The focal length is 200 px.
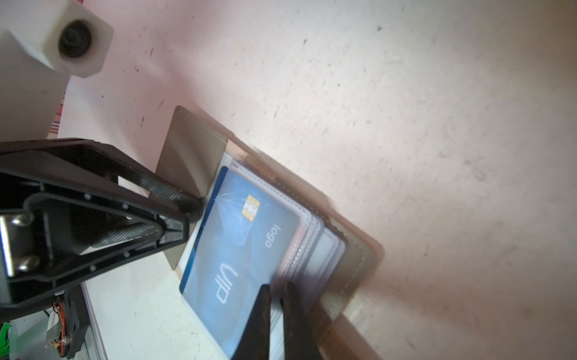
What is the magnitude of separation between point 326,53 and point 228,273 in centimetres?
11.5

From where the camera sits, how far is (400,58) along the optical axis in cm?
7.9

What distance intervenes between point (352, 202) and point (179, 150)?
0.13 metres

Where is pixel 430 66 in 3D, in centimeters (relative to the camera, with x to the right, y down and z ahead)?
(5.6, -3.9, 7.3)

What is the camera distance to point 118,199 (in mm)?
101

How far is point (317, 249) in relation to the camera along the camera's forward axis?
0.286 feet

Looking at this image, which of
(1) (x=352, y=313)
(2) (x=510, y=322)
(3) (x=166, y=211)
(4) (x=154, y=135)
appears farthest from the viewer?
(4) (x=154, y=135)

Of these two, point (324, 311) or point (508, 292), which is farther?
point (324, 311)

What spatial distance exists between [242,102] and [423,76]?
8.9 cm

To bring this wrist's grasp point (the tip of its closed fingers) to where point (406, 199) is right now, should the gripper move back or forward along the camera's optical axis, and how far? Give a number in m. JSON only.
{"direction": "back", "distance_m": 0.018}

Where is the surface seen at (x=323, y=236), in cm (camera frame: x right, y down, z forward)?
(1.9, 2.3, 8.6)

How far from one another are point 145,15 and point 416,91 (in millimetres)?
261

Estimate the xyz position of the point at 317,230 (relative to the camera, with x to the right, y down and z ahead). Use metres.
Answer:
(0.017, 0.020, 0.086)

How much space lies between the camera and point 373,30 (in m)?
0.08

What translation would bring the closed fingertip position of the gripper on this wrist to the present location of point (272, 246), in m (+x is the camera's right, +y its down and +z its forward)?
(-0.002, -0.021, 0.001)

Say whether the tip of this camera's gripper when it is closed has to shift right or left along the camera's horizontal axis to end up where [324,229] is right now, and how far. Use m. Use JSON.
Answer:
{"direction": "right", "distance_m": 0.021}

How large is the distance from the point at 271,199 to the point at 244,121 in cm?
5.1

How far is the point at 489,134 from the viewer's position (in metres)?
0.07

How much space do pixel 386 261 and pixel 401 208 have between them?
21 millimetres

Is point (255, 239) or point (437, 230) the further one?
point (255, 239)

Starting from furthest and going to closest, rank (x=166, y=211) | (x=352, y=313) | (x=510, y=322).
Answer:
(x=166, y=211) → (x=352, y=313) → (x=510, y=322)

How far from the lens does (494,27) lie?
6.5cm

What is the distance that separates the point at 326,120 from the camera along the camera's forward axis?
0.306ft

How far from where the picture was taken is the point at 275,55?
0.11m

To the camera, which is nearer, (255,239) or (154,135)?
(255,239)

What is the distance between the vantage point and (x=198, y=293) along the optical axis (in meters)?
0.12

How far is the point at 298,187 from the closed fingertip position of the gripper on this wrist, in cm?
4.8
